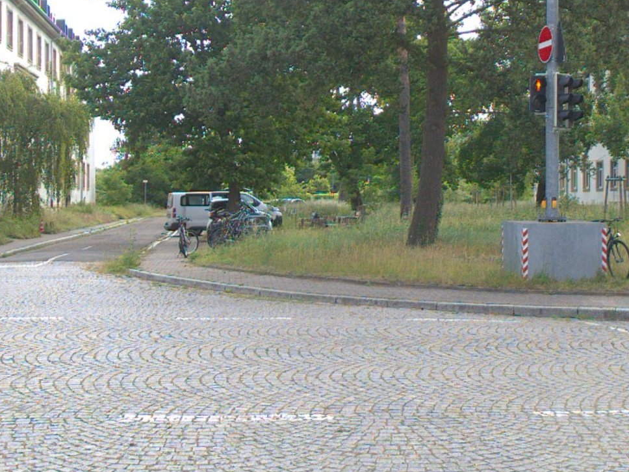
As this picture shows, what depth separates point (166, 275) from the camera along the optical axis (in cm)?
2083

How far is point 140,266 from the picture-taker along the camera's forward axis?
24333mm

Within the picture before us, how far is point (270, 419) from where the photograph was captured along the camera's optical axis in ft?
24.6

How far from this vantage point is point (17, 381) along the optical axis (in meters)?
8.88

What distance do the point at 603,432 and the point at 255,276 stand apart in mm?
13707

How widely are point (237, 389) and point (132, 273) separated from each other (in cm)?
1454

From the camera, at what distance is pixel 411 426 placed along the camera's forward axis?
7254 millimetres

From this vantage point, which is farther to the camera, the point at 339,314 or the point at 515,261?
the point at 515,261

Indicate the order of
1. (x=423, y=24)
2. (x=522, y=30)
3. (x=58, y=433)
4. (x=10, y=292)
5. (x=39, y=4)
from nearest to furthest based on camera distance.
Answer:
1. (x=58, y=433)
2. (x=10, y=292)
3. (x=423, y=24)
4. (x=522, y=30)
5. (x=39, y=4)

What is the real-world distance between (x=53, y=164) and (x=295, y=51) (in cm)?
2916

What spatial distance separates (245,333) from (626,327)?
15.1 feet

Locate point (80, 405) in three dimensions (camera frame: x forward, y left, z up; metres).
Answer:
(7.90, 1.76, -1.21)

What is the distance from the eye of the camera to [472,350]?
1061 cm

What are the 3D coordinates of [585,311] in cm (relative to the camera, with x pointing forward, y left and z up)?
(1505, -386, -103)

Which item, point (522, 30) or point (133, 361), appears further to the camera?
point (522, 30)

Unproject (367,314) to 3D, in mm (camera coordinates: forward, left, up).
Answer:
(14410, -724, -1023)

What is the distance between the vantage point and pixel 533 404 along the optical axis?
7.92 metres

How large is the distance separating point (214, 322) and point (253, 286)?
550 cm

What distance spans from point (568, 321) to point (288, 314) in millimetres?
3696

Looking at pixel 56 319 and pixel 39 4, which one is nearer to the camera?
pixel 56 319

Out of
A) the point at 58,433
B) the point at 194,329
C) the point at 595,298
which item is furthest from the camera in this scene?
the point at 595,298

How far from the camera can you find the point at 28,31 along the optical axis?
61027 mm

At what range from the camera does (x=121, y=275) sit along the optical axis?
22.0 meters
